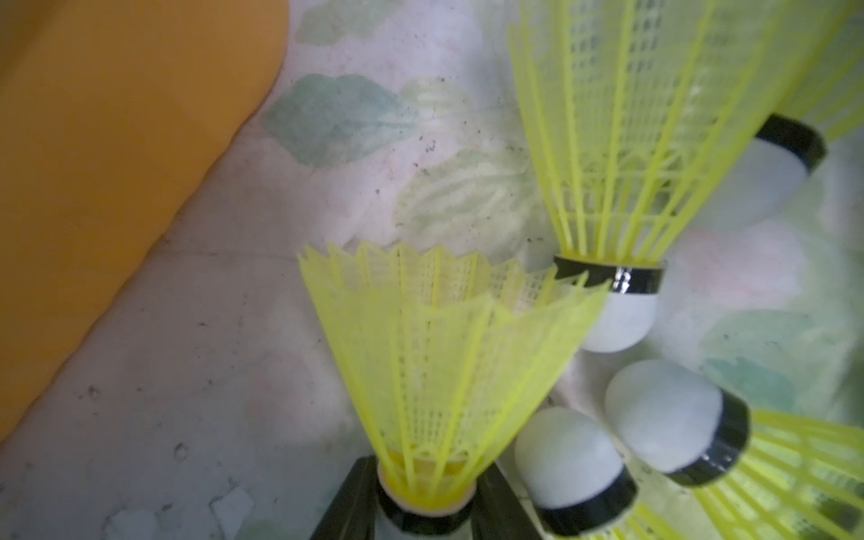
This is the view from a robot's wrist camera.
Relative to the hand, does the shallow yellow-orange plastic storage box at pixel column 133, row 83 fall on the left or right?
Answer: left
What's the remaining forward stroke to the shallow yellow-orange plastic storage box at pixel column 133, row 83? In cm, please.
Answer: 1.1
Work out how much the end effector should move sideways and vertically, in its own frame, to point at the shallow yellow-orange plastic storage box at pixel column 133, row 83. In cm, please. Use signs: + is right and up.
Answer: [-6.0, 9.5]
